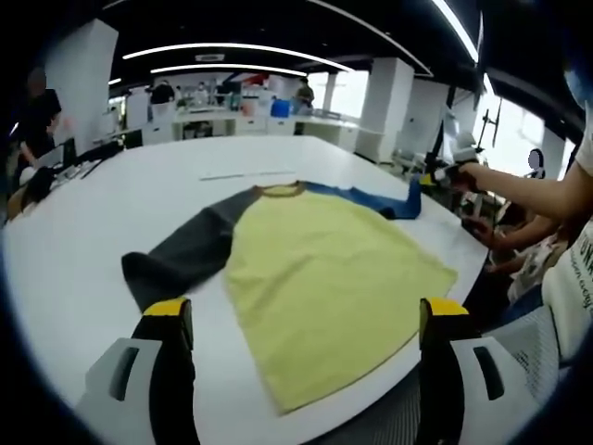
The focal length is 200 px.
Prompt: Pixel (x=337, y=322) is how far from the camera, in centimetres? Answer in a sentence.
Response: From where the picture was taken, pixel (x=337, y=322) is about 21.0 centimetres away.

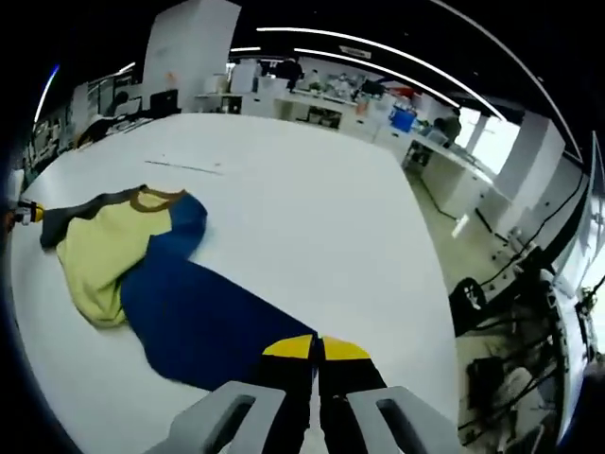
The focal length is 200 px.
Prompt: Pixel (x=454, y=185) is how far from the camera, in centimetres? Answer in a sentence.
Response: From where the picture was taken, pixel (x=454, y=185) is about 204.6 centimetres away.

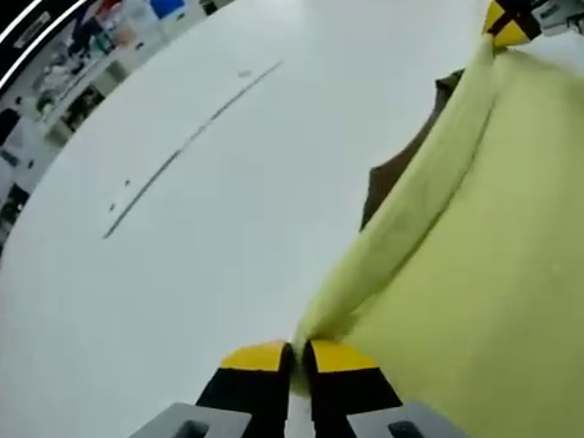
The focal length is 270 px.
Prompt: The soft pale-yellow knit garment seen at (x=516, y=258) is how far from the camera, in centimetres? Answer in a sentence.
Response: From where the picture was taken, the soft pale-yellow knit garment seen at (x=516, y=258) is about 10.8 centimetres away.

